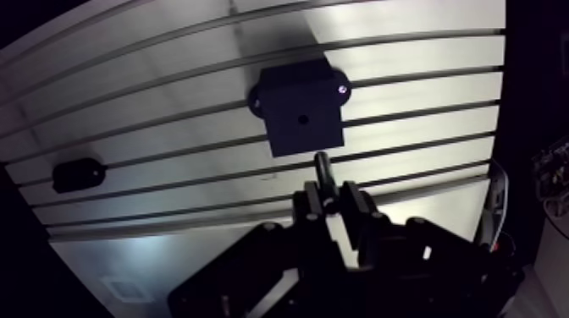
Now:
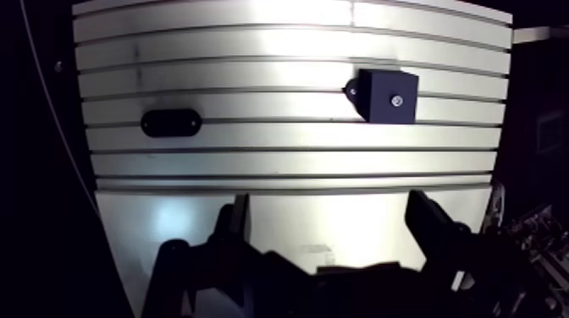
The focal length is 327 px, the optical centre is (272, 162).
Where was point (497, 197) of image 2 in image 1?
[498, 190]
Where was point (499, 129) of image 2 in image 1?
[496, 106]
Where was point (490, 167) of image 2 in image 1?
[487, 154]
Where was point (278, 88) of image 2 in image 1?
[169, 117]
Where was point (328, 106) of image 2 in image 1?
[234, 126]
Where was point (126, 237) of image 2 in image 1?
[90, 273]
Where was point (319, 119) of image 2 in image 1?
[230, 142]
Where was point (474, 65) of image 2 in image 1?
[447, 26]
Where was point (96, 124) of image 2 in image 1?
[23, 183]
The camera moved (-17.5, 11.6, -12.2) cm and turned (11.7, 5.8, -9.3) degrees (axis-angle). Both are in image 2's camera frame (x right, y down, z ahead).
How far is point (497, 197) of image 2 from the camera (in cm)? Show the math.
In image 1: (498, 190)
Lens distortion: too large to triangulate
Estimated depth ≈ 56.8 cm
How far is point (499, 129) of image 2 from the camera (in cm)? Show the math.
In image 1: (496, 106)
Lens distortion: too large to triangulate
Estimated depth ≈ 52.8 cm
